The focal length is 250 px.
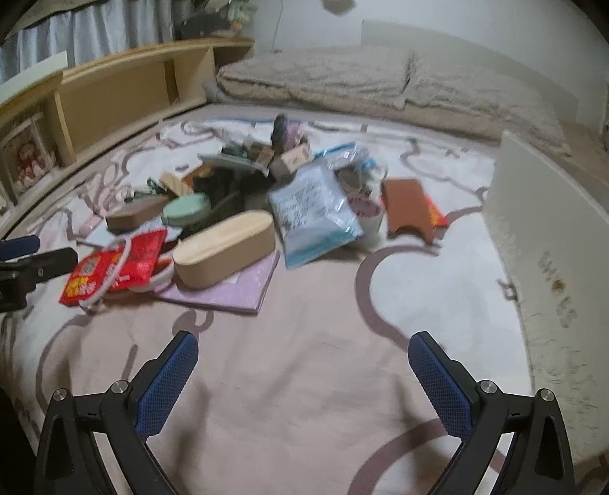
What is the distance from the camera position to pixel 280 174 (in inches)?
9.23

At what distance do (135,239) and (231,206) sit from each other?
0.103 meters

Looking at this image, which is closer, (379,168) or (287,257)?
(287,257)

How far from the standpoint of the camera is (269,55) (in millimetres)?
810

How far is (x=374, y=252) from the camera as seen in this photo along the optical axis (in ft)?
0.672

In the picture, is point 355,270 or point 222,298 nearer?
point 222,298

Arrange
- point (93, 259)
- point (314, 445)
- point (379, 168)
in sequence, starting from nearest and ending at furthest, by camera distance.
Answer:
point (314, 445) → point (93, 259) → point (379, 168)

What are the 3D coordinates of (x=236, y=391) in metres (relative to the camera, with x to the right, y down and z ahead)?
(-0.038, 0.079, 0.118)

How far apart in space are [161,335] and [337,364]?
0.390 ft

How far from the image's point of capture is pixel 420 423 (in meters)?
0.098

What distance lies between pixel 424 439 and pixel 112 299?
0.248 m

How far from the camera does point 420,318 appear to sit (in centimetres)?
15.3

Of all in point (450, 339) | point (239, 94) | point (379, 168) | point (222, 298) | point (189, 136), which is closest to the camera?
point (450, 339)

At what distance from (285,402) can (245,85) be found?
0.985 m

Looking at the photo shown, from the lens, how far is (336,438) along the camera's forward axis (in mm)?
97

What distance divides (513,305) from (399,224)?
0.432 feet

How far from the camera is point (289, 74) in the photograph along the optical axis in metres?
0.743

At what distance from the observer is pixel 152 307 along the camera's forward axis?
163 mm

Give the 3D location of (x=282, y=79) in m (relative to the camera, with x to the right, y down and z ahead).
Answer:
(-0.079, -0.608, 0.748)

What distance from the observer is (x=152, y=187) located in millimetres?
286

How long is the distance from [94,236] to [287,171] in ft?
0.754

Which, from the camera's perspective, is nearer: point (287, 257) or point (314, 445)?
point (314, 445)

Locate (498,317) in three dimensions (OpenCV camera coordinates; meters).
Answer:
(0.153, 0.053, 0.147)
